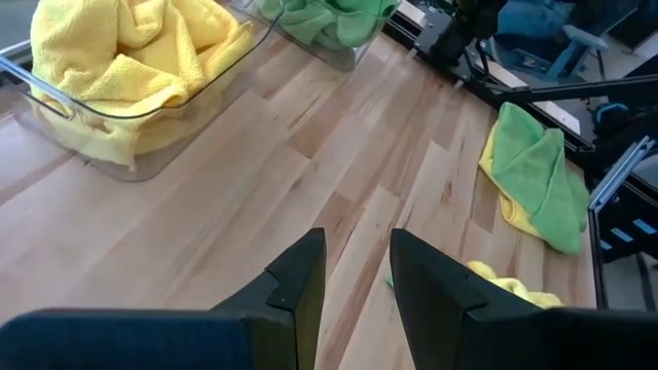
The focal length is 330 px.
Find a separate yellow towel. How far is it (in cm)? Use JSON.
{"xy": [515, 215], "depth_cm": 49.2}
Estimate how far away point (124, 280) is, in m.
0.275
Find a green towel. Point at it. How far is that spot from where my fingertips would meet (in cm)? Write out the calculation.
Where the fingertips would meet: at (362, 246), depth: about 11.0 cm
Green towel: at (531, 173), depth: about 53.0 cm
Forward = object depth - fingertip depth = 53.0 - 11.0 = 42.0 cm
Right of the fingertips: about 31.0 cm
Down from the fingertips: about -4.3 cm
Total distance = sqrt(forward^2 + right^2 + down^2) = sqrt(42.0^2 + 31.0^2 + (-4.3)^2) = 52.4 cm
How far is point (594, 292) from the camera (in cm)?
48.6
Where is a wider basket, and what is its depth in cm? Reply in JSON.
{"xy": [183, 118], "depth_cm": 31.7}
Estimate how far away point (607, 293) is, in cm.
49.5
